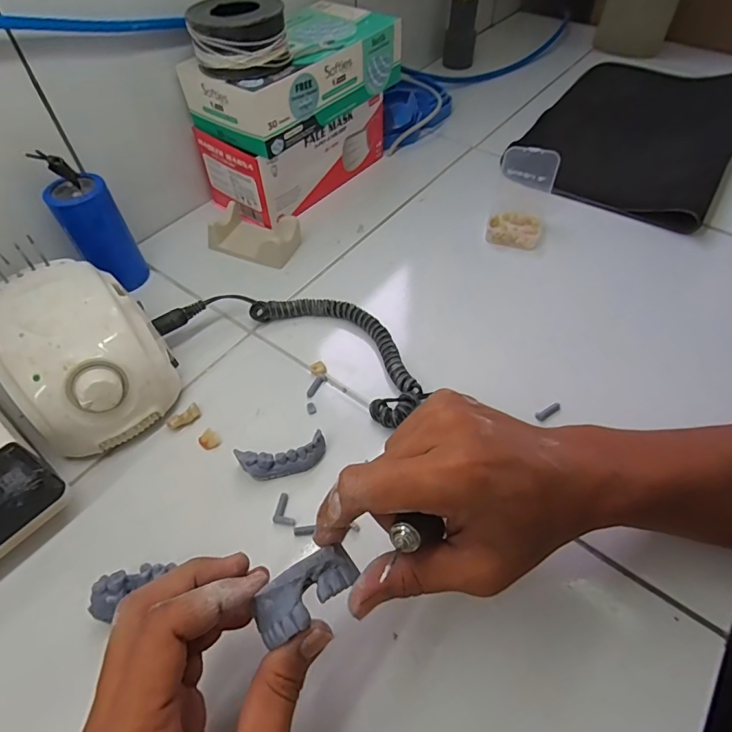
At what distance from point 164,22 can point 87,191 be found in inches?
6.18

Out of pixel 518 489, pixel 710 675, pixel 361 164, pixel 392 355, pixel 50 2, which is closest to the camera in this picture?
pixel 518 489

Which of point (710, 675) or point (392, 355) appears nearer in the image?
point (710, 675)

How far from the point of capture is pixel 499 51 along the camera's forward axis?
0.80 m

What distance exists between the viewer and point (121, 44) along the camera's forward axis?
396mm

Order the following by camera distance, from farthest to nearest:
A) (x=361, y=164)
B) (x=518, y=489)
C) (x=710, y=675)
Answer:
(x=361, y=164), (x=710, y=675), (x=518, y=489)

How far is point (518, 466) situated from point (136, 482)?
277 millimetres

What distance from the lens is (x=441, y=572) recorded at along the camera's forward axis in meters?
0.22

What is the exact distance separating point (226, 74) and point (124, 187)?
15.7 cm

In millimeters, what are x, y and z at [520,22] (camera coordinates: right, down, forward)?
(277, -615, 836)

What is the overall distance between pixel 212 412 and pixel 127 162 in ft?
0.90

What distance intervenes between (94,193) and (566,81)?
0.64 meters

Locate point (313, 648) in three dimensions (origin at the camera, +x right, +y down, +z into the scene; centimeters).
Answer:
(-2.5, 13.4, 22.2)

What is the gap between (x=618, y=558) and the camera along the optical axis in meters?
0.30

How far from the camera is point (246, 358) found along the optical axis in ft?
1.35

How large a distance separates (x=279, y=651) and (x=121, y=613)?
0.246ft

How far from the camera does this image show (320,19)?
19.19 inches

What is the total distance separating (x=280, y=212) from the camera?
0.50 m

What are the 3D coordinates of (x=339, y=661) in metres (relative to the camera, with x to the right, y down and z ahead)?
(-0.015, 0.172, 0.271)

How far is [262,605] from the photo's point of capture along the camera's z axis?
0.744ft

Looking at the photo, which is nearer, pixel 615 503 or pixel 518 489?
pixel 518 489

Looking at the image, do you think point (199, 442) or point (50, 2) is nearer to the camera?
point (199, 442)

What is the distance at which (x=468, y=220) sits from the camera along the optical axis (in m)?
0.76
